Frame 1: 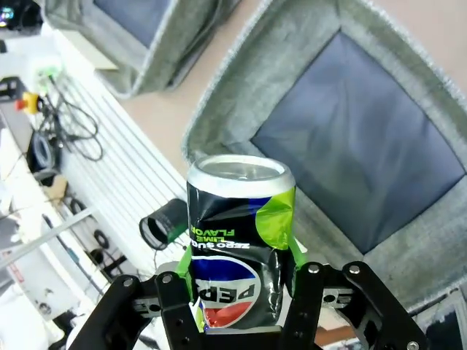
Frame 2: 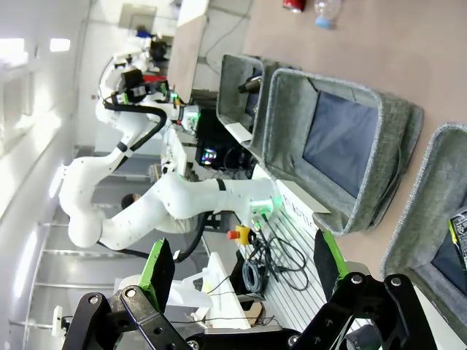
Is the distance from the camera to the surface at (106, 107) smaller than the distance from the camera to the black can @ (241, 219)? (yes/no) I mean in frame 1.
No
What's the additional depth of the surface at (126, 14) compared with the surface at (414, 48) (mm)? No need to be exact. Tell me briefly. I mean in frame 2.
4059 millimeters, approximately.
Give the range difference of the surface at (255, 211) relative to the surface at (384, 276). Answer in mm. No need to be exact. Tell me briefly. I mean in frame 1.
Looks like -158 millimeters.
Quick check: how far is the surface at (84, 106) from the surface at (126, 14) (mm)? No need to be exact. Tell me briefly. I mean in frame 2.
It comes to 2104 millimeters.
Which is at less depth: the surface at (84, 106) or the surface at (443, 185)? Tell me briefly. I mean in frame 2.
That would be the surface at (443, 185).
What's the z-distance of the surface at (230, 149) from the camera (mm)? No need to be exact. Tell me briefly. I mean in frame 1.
Close to 321 millimeters.
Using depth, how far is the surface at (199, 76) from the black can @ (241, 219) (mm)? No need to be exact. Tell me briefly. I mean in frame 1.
About 260 millimeters apart.
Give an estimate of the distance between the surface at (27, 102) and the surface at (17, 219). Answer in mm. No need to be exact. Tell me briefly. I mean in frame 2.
~1435 millimeters
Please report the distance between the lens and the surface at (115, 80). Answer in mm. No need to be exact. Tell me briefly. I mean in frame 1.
It's 290 millimeters away.
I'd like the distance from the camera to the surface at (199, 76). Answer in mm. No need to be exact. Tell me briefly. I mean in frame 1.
It's 317 millimeters away.
